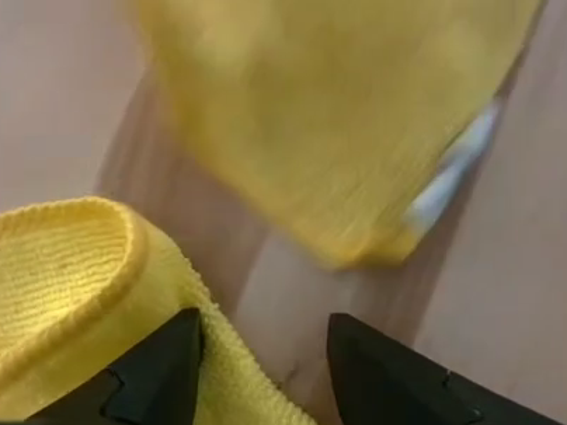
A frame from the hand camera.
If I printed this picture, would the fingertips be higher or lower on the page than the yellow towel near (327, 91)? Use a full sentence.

The fingertips are lower in the picture.

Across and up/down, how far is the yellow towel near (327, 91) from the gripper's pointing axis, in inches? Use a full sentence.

Aligning the claw with the yellow towel near (327, 91) in gripper coordinates takes 0.5 in right and 2.2 in up.

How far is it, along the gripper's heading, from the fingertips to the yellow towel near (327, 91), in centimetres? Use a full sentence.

The gripper's remaining advance to be level with the yellow towel near (327, 91) is 1.5 cm.

